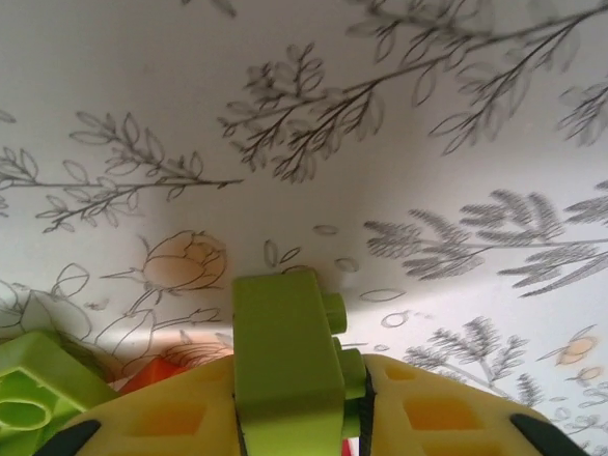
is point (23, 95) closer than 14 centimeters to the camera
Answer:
Yes
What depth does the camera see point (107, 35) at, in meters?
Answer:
0.06 meters from the camera.
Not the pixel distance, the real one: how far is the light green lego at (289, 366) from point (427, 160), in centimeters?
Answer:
Just about 5 centimeters.
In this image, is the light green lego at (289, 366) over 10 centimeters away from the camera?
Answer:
No
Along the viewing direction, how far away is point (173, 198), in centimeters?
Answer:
The depth is 8 centimeters.
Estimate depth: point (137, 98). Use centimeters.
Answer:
That's 7 centimeters.
